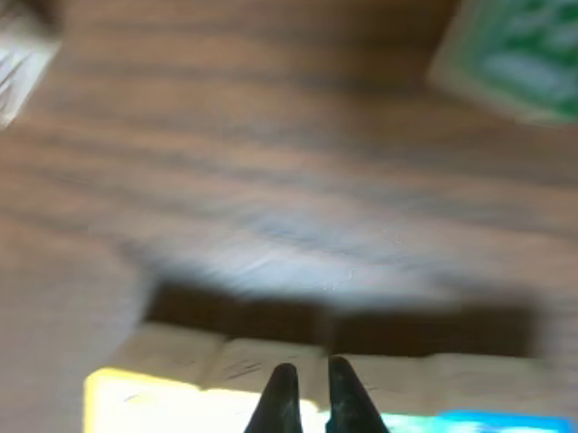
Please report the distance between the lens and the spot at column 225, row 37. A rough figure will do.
Somewhere near 15 cm.
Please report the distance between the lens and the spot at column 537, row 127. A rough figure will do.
Somewhere near 14 cm.
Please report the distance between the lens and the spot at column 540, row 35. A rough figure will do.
Somewhere near 11 cm.
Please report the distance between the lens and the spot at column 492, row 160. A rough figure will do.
Somewhere near 15 cm.
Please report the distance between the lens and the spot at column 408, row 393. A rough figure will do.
Somewhere near 14 cm.
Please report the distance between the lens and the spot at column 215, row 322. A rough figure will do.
Somewhere near 17 cm.
